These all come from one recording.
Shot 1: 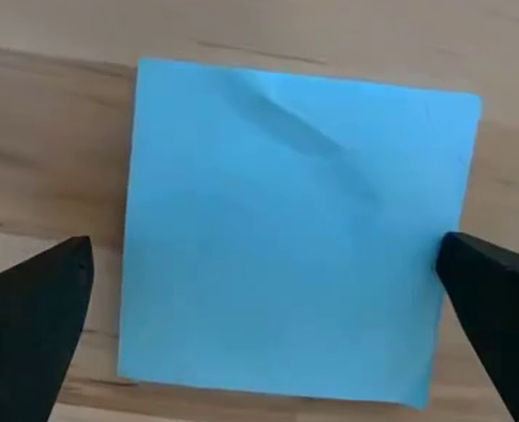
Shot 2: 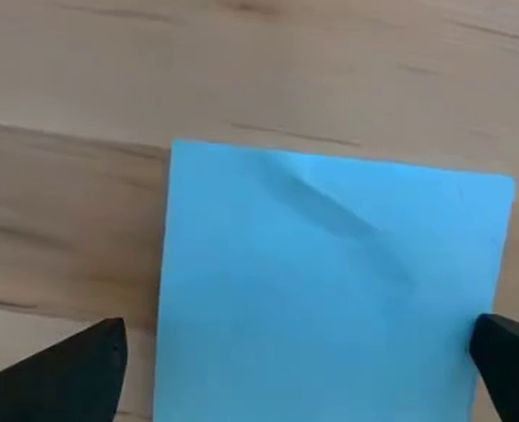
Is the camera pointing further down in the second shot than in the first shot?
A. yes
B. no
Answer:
B
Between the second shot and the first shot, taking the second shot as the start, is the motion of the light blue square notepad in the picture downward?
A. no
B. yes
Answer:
A
